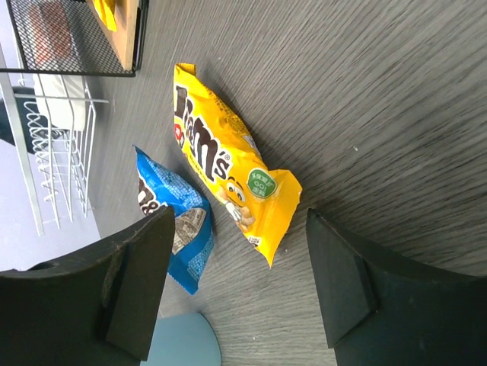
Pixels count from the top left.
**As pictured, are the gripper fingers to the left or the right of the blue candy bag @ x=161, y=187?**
Right.

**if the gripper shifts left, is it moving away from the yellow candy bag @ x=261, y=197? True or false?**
True.

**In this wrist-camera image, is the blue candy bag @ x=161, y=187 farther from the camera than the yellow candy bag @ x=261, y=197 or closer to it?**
Farther.

